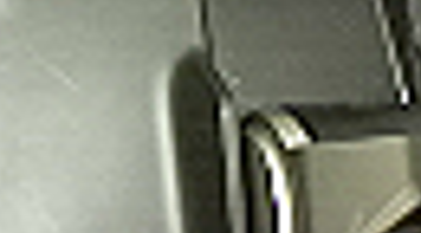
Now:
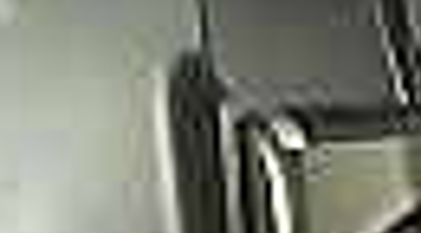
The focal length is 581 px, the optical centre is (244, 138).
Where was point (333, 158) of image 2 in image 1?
[334, 157]
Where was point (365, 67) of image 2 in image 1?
[366, 64]
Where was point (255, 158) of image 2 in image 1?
[256, 157]
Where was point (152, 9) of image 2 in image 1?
[153, 8]
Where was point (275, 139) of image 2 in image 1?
[275, 137]
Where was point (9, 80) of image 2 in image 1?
[11, 79]
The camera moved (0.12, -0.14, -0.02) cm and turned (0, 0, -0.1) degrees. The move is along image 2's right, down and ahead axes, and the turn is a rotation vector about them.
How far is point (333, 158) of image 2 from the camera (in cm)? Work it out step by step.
Same point in image 1: (334, 157)
Lens distortion: small
With the camera's turn undone = (334, 157) rotated by (0, 0, 0.1) degrees = (334, 157)
Shift in x = 334 - 333 = 1 px, too small to triangulate
Depth ~ 31.0 cm
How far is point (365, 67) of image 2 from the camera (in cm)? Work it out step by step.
Same point in image 1: (366, 64)
Lens distortion: small
With the camera's turn undone = (366, 64) rotated by (0, 0, 0.1) degrees = (366, 64)
Shift in y = 64 - 67 = -3 px, too small to triangulate
Depth ~ 51.9 cm
